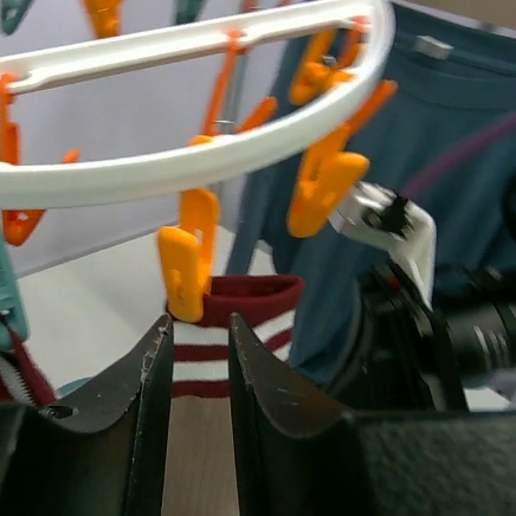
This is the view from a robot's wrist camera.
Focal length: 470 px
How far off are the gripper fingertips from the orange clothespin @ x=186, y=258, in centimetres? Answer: 2.7 centimetres
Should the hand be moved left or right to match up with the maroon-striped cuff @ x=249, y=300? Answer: Right
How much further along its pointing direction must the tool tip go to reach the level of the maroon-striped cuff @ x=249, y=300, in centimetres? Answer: 3.4 centimetres
